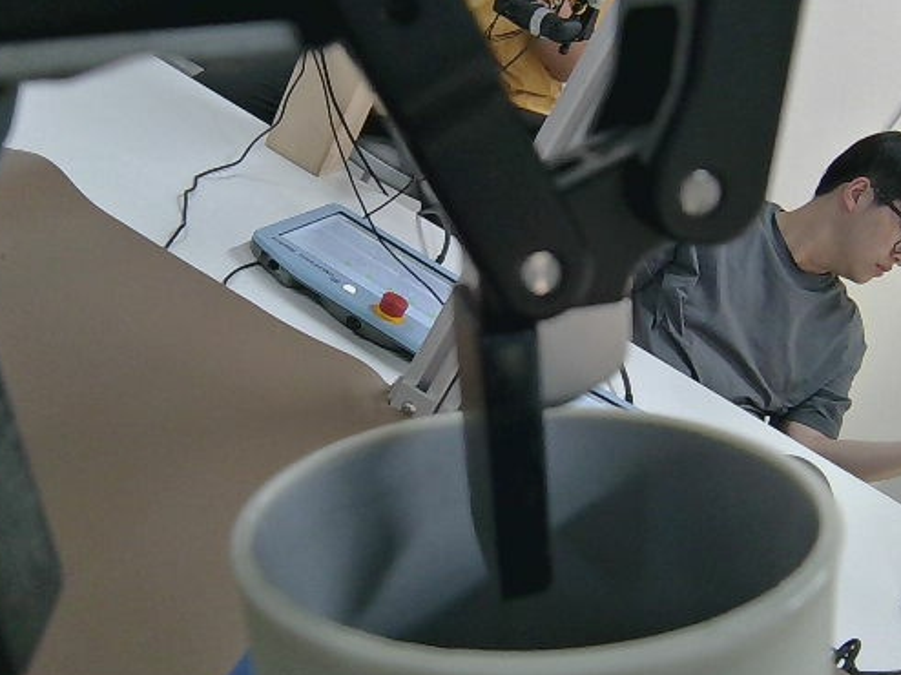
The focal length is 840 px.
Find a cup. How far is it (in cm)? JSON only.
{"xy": [670, 661], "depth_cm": 9.2}
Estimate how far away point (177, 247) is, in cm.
85.9
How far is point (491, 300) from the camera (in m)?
0.106
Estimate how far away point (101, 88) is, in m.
1.106
